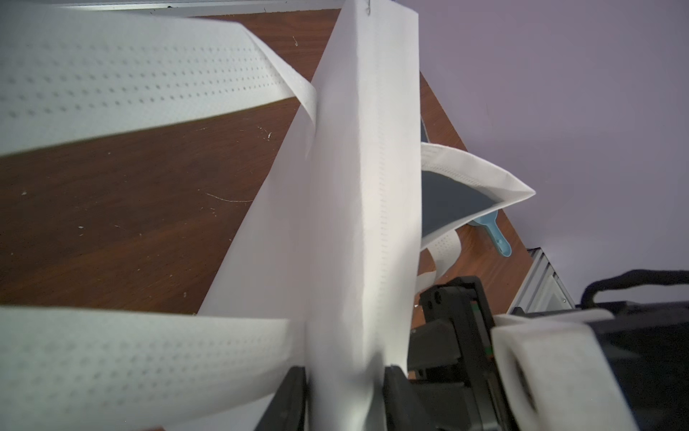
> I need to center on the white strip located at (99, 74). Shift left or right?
left
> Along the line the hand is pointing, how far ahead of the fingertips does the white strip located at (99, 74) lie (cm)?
~1.1 centimetres
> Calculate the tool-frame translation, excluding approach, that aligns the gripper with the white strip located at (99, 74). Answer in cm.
6.4 centimetres to the left, 9.4 centimetres up
